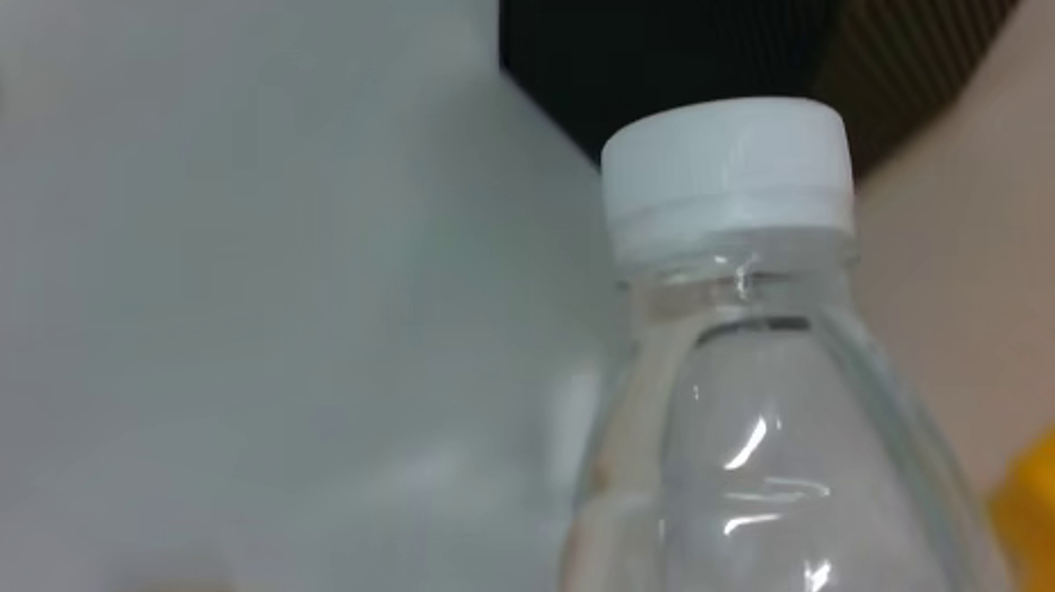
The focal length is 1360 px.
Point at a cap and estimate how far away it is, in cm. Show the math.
Position in the image: (694, 175)
Edges: (715, 102), (735, 231)
Span in pixels = sqrt((735 - 715)^2 + (231 - 102)^2) = 131 px
Real span: about 1.7 cm
Depth = focal length * real span / span in pixels = 1360 * 1.7 / 131 = 17.6 cm
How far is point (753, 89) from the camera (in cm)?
21.8
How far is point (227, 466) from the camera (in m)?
0.271
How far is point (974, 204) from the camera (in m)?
0.288
